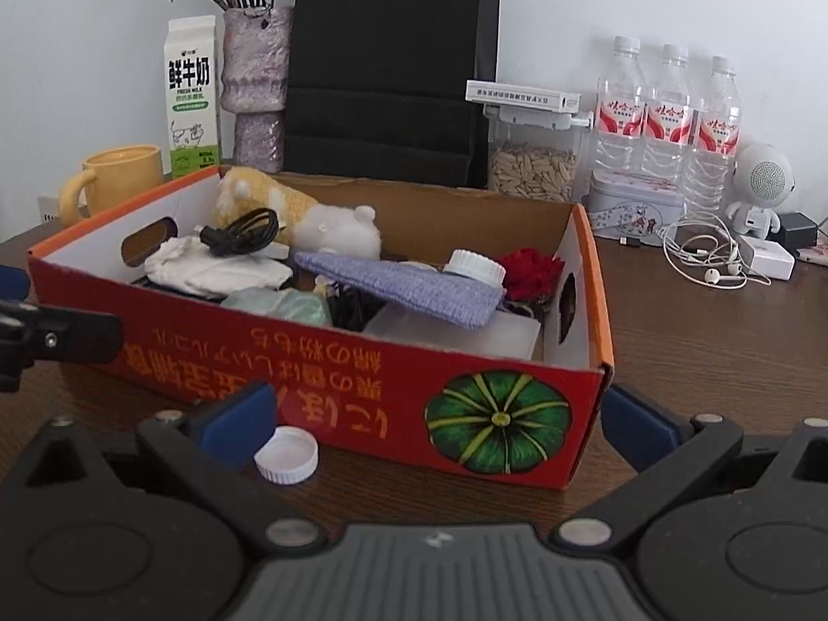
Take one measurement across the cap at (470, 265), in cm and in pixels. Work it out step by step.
Actual size ≈ 3.7 cm
Opposite edges: (449, 259), (504, 276)
Size in the image = sqrt((504 - 449)^2 + (276 - 259)^2) = 58 px
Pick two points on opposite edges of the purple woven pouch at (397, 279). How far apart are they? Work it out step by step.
Actual size ≈ 9.1 cm
Opposite edges: (321, 253), (493, 312)
Size in the image = sqrt((493 - 321)^2 + (312 - 253)^2) = 182 px
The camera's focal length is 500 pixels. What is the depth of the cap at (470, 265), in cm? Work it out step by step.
Distance from the camera = focal length * actual size / size in the image = 500 * 3.7 / 58 = 31.9 cm
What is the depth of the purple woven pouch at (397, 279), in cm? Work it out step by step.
Distance from the camera = focal length * actual size / size in the image = 500 * 9.1 / 182 = 25.0 cm
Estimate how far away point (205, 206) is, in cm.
40.4
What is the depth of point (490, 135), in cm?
53.9
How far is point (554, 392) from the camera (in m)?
0.182
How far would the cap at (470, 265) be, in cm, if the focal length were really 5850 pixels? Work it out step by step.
Distance from the camera = focal length * actual size / size in the image = 5850 * 3.7 / 58 = 373.2 cm
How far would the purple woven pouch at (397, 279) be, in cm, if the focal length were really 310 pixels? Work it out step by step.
Distance from the camera = focal length * actual size / size in the image = 310 * 9.1 / 182 = 15.5 cm
